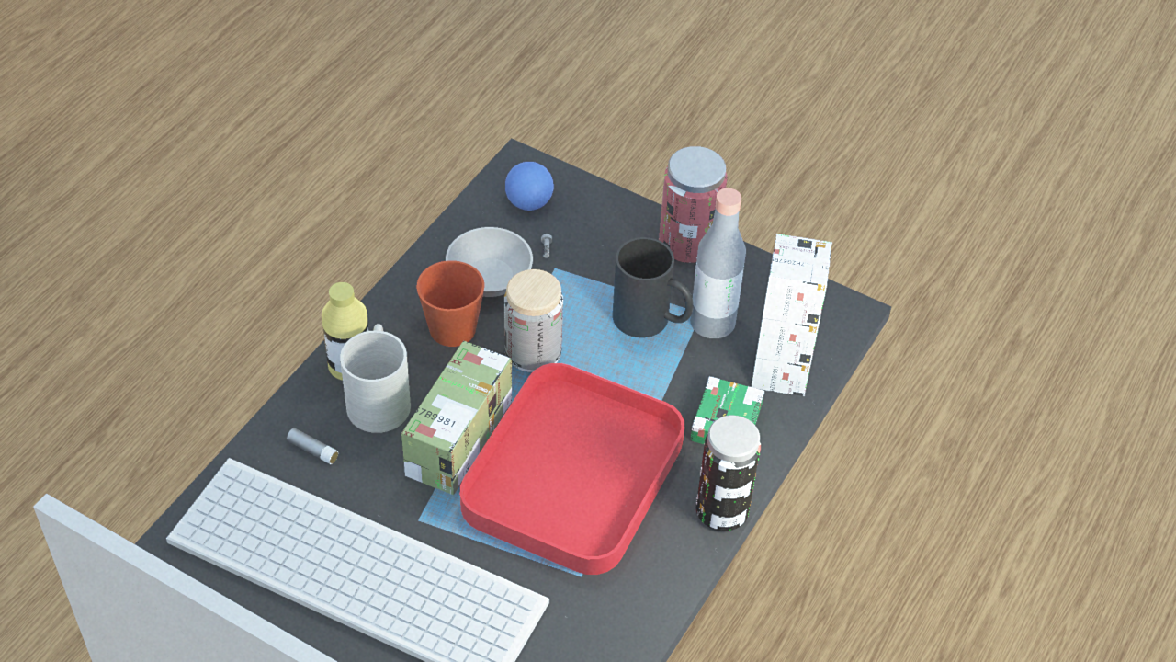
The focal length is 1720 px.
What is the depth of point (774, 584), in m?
2.861
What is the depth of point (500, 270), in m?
2.306
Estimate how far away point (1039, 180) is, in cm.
349.9
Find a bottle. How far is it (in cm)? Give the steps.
Location: (341, 323)
Edge pixels: (323, 333), (368, 327)
Size in the image = √((368 − 323)² + (333 − 327)²) = 45 px
Real size ≈ 5.5 cm
Depth = focal length × real size / size in the image = 1720 × 5.5 / 45 = 210.2 cm
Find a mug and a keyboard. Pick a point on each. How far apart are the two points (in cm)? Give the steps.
Mug: pixel (646, 288), depth ≈ 216.9 cm
Keyboard: pixel (356, 570), depth ≈ 198.2 cm
Offset across the image ≈ 47.2 cm
Depth offset = 216.9 − 198.2 = 18.7 cm
Straight-line distance = √(offset across the image² + depth offset²) = √(47.2² + 18.7²) = 50.8 cm
